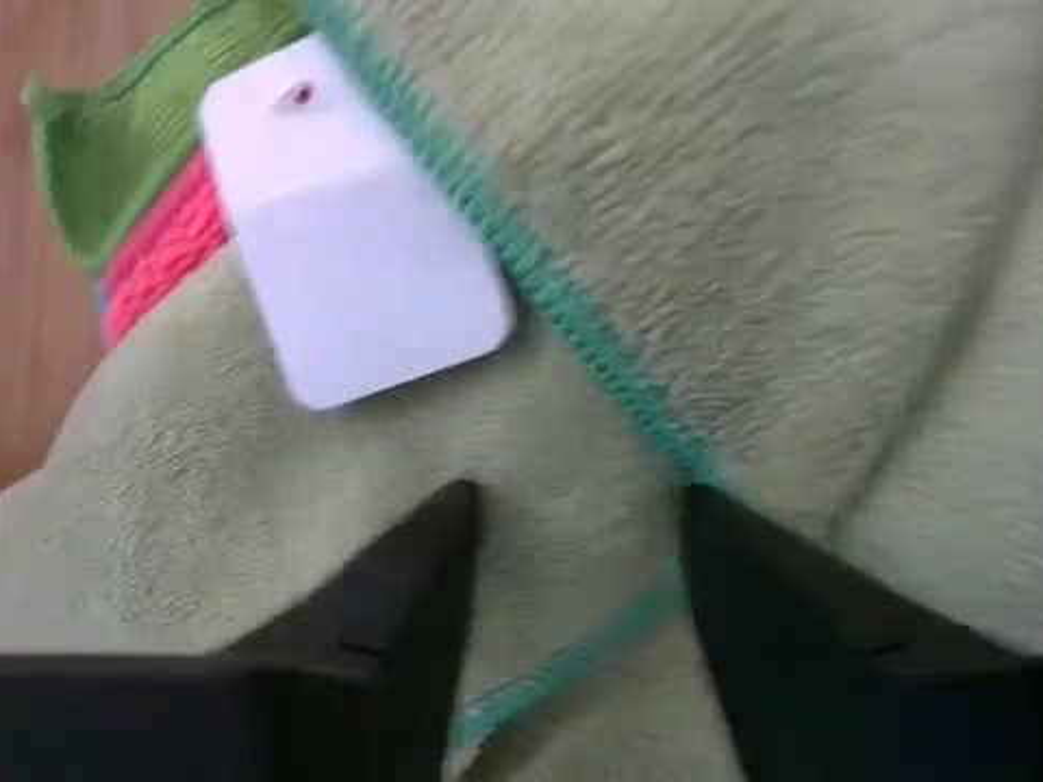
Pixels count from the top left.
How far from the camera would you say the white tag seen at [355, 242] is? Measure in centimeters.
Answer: 10.3
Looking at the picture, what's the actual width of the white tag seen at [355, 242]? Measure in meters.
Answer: 0.031
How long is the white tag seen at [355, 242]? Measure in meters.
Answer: 0.052
